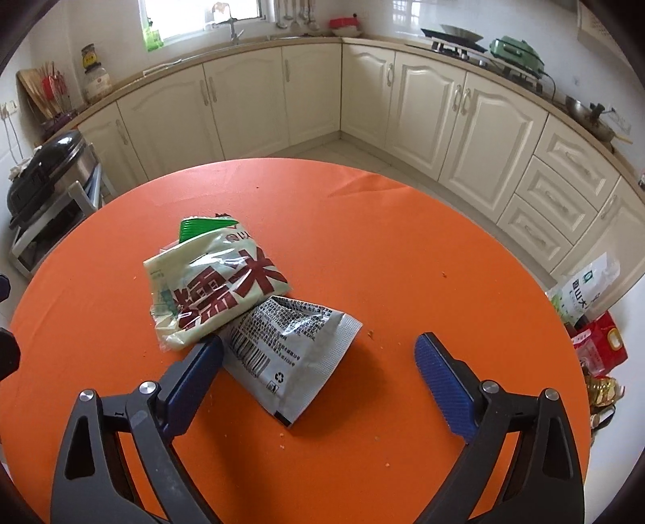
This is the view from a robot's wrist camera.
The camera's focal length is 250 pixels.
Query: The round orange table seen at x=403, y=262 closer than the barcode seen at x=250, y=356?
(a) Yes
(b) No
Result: b
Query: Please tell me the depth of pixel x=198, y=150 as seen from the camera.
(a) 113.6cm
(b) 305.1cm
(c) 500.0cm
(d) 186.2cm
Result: a
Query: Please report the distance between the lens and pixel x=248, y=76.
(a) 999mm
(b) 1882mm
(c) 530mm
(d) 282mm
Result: a
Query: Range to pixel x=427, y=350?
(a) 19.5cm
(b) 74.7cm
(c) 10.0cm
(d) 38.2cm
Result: c
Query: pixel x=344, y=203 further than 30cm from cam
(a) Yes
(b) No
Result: b
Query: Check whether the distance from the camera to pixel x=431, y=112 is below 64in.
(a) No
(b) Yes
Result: b
